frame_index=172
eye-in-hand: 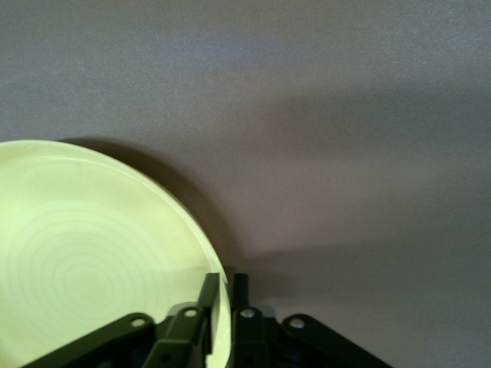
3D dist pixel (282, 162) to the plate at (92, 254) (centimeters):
11.8
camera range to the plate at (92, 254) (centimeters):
16.7
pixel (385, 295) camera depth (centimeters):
16.1
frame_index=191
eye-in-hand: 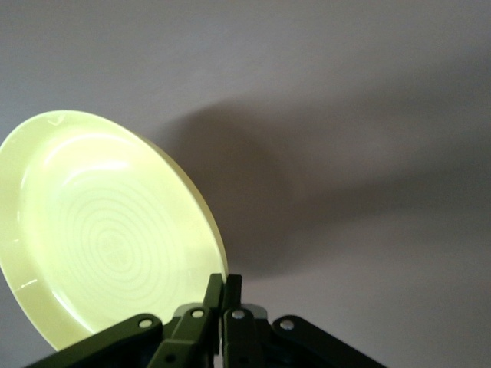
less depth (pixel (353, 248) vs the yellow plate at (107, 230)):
yellow plate at (107, 230)
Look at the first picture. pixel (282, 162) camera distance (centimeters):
14.8
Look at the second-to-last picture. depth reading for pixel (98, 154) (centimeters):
13.8
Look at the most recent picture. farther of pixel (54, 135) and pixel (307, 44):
pixel (307, 44)
